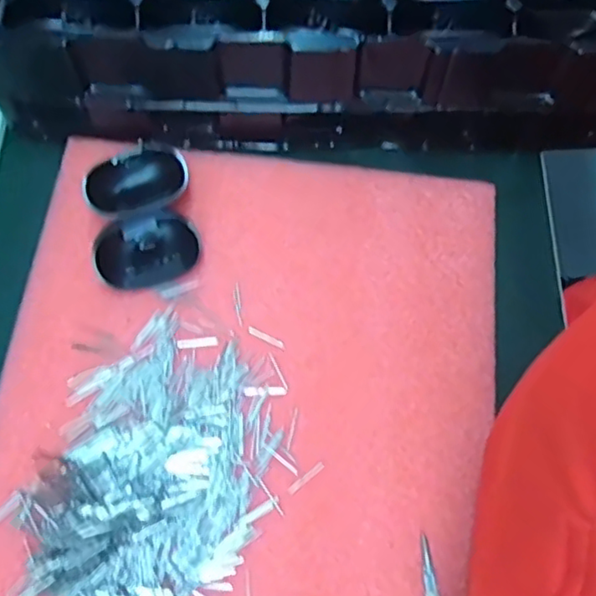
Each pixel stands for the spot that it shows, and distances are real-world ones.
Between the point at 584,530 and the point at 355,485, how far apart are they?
13.4 cm

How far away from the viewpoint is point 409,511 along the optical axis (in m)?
0.311

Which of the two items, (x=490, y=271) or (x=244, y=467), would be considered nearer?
(x=244, y=467)

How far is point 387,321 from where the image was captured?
0.350 m

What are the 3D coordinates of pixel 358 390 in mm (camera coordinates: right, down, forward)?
(33, 50, 336)

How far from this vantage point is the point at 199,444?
32.0 cm

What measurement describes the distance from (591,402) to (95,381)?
0.240m

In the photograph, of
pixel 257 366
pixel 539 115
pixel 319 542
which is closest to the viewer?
pixel 319 542

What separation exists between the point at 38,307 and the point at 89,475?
9.9 cm

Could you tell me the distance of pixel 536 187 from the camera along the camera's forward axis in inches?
15.76

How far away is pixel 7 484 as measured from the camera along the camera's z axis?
0.311 metres

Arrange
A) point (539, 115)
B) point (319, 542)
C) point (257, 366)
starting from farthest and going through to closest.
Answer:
point (539, 115)
point (257, 366)
point (319, 542)

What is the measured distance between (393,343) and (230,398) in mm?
95

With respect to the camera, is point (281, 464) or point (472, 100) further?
point (472, 100)

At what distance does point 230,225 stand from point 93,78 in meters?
0.114

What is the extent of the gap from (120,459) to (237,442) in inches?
2.34

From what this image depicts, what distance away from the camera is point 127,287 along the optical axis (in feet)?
1.138

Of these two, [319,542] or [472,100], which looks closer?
[319,542]

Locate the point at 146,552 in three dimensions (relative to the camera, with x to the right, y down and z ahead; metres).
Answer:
(-0.073, 0.122, 0.299)

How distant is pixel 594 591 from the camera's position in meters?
0.192

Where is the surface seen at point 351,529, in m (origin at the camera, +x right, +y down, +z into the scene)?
(0.026, 0.114, 0.307)

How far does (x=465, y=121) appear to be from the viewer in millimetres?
389

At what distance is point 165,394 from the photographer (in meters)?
0.330
